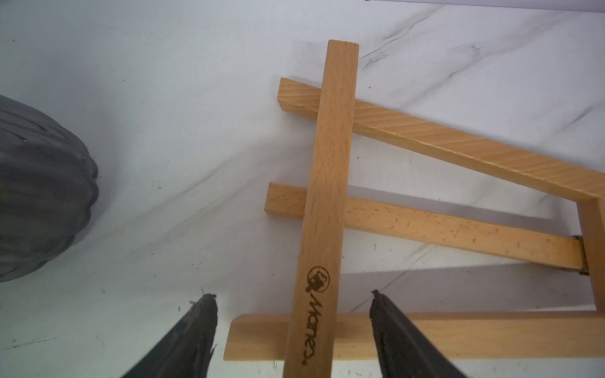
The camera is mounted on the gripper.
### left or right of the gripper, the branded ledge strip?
right

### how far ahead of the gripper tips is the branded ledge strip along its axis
3.4 centimeters

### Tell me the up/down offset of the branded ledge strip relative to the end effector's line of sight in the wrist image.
3.3 centimeters up

